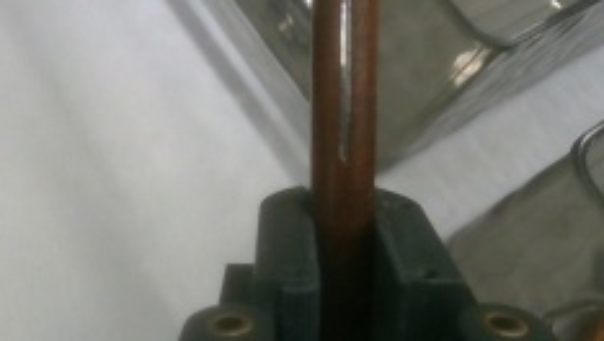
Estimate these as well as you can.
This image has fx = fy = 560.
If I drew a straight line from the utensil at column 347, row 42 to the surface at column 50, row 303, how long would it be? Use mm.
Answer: roughly 120 millimeters
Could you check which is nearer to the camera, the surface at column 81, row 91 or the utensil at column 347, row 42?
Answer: It looks like the utensil at column 347, row 42 is nearer.
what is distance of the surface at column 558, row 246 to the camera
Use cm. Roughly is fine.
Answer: Maybe 14 centimeters.
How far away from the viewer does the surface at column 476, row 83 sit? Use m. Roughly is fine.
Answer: Its depth is about 0.17 meters.
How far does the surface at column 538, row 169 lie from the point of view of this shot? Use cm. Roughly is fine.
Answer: Approximately 24 centimeters.
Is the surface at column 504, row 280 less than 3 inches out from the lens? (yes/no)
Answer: No.
